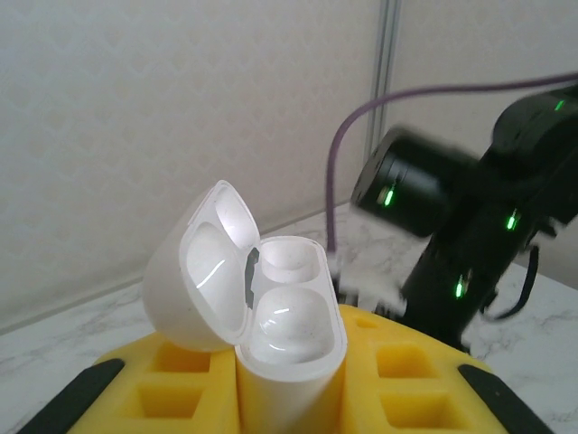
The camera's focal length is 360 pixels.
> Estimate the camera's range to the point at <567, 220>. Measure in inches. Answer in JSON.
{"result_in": 8.6}
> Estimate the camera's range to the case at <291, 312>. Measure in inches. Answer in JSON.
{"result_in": 2.9}
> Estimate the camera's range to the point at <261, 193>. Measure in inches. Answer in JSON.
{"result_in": 32.0}
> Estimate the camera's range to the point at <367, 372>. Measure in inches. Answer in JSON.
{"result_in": 2.4}
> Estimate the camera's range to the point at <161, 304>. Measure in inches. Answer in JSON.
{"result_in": 2.5}
